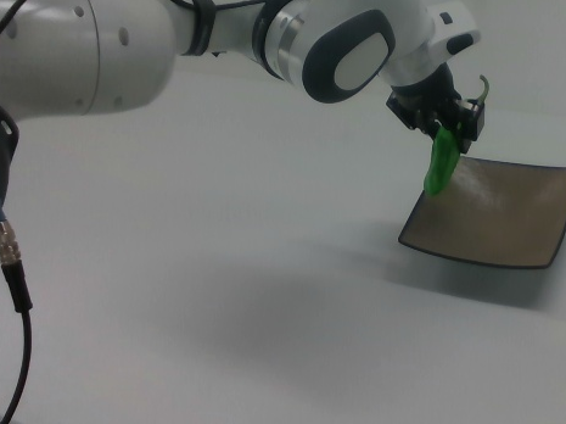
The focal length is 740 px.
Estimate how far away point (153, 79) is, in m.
0.62
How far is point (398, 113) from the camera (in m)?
0.98
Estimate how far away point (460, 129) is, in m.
0.96
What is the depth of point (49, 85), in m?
0.57
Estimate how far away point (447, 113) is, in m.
0.93
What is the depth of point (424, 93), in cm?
87.8
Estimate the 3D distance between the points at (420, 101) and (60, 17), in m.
0.44
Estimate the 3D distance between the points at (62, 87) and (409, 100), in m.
0.42
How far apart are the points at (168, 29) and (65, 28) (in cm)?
8.7
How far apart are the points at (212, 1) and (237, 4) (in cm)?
3.3
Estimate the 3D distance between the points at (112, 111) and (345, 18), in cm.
24.6
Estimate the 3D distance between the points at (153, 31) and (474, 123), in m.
0.44
